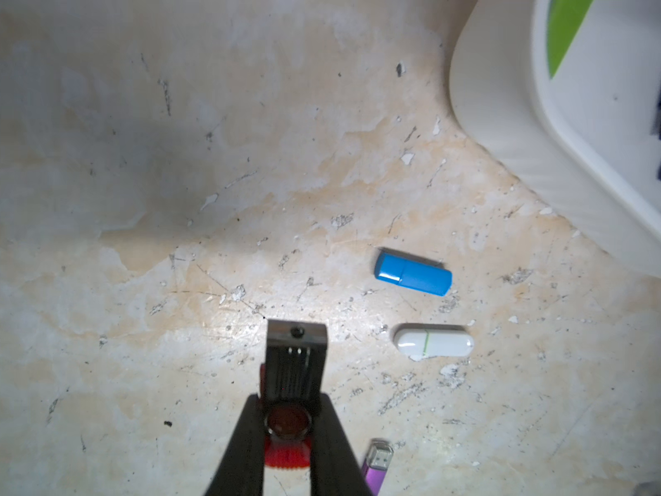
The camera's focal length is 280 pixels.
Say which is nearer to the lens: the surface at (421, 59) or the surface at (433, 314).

The surface at (421, 59)

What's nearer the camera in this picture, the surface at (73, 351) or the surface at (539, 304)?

The surface at (73, 351)

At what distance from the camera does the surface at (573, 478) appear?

Around 11 inches

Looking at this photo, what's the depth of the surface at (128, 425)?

Around 7 inches

